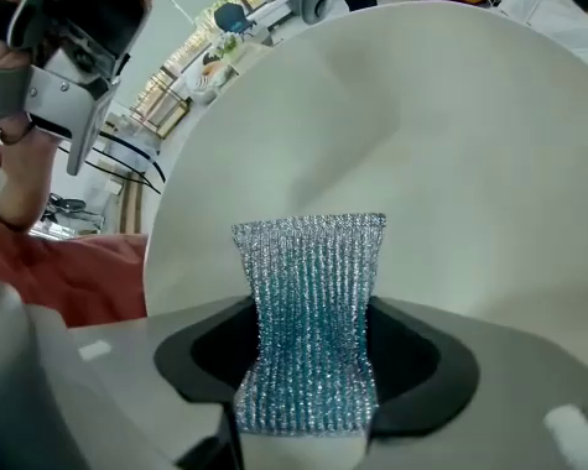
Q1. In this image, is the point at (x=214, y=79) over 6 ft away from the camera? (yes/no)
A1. No.

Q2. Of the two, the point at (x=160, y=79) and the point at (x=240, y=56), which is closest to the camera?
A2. point at (x=240, y=56)

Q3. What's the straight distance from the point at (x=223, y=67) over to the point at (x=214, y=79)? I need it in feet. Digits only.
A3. 0.3

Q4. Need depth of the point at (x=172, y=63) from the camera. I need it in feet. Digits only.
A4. 6.2

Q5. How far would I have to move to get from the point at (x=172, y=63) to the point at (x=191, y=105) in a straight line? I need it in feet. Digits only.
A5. 2.6

